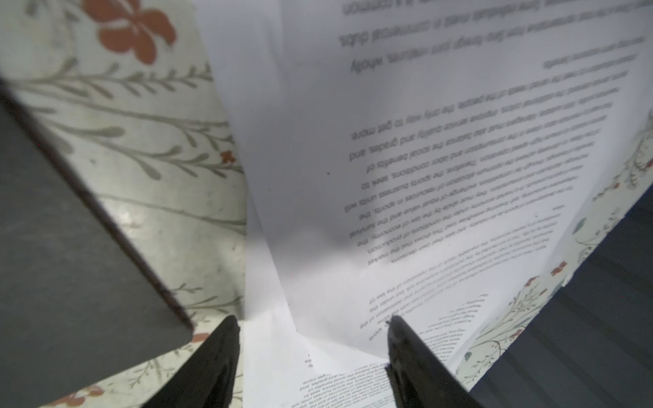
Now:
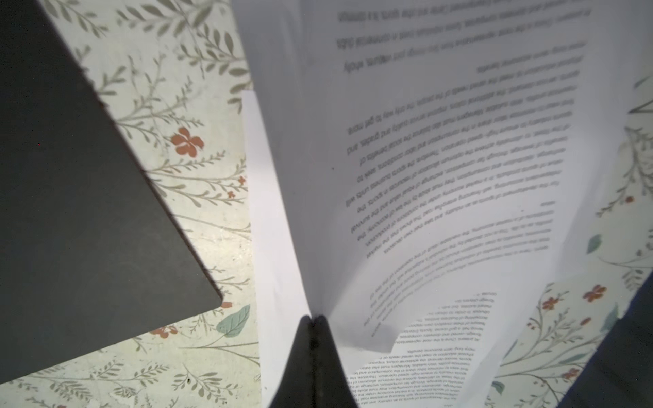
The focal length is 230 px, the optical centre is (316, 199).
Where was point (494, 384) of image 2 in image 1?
[466, 354]
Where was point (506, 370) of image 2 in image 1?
[479, 341]
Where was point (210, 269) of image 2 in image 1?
[175, 290]
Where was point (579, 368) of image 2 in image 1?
[522, 328]
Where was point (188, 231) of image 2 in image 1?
[129, 226]
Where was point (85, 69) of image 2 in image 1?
out of view
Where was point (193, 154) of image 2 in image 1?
[148, 59]
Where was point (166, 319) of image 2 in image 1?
[81, 379]
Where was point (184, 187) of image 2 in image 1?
[121, 135]
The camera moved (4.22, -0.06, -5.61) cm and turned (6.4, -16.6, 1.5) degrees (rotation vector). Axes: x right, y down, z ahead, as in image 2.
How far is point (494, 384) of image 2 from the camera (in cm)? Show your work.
In image 1: (466, 354)
Lens distortion: small, but non-square pixels can throw off triangulation
Estimated depth ≈ 21.4 cm
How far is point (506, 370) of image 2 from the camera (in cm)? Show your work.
In image 1: (479, 341)
Lens distortion: small, but non-square pixels can throw off triangulation
Estimated depth ≈ 20.8 cm
